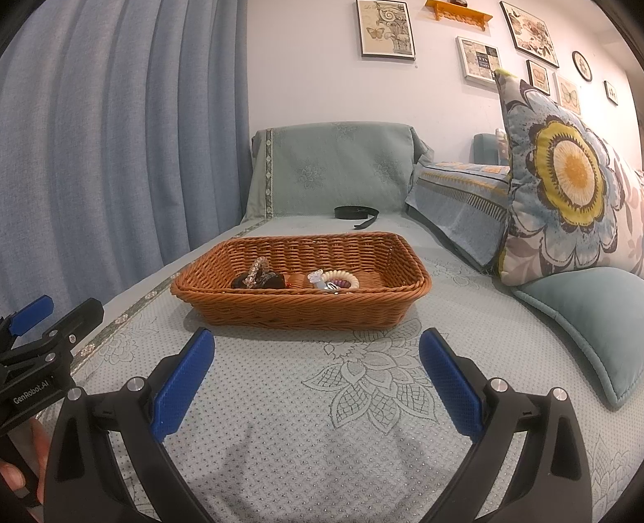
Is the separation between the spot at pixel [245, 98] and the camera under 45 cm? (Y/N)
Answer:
N.
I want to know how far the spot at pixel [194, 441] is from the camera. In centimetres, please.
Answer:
13.8 cm.
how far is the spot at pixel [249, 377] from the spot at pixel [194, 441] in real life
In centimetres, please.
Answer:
8.2 cm.
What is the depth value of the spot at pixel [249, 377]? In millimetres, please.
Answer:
208 mm.
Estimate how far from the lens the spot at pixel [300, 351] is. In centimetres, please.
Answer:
24.4 cm.
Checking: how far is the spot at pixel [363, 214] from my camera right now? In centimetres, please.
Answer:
100.4 cm.
